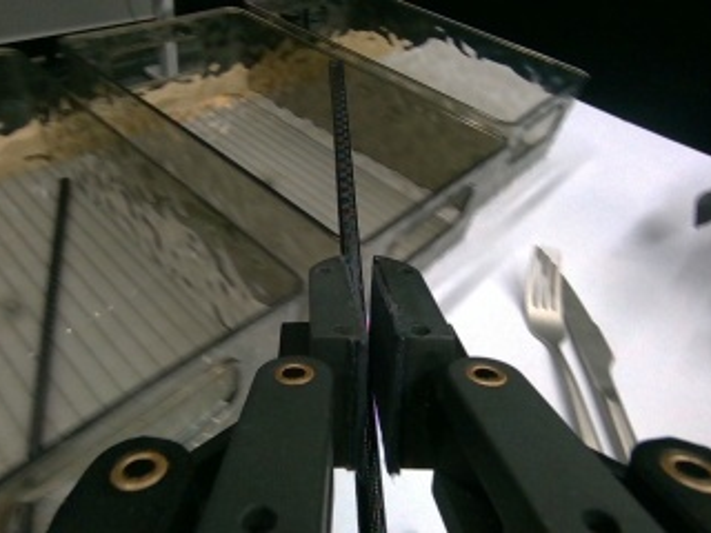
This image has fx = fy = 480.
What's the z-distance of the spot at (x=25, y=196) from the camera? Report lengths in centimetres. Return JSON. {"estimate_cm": 29.2}
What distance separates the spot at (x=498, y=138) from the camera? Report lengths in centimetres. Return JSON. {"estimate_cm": 30.5}
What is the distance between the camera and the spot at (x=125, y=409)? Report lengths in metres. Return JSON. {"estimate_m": 0.138}
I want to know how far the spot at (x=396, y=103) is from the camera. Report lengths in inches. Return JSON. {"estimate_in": 13.4}
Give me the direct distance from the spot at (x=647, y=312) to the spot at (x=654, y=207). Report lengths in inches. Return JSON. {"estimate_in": 5.5}
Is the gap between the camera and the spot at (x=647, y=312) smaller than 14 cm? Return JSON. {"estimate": false}
